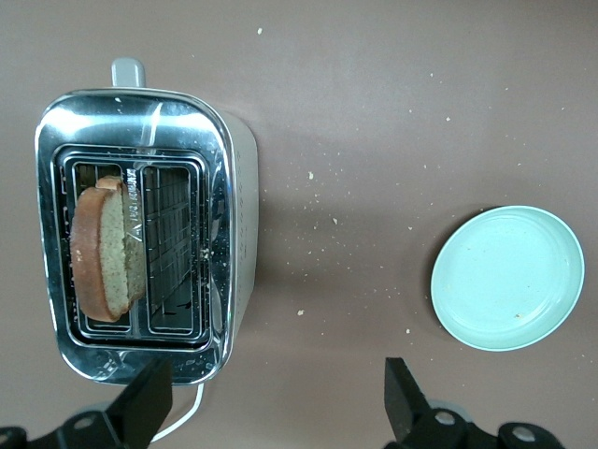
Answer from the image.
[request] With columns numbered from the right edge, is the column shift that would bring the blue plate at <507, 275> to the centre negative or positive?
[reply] Positive.
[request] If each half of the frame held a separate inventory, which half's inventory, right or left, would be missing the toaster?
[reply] Right.
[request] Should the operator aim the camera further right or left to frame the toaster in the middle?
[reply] Left.
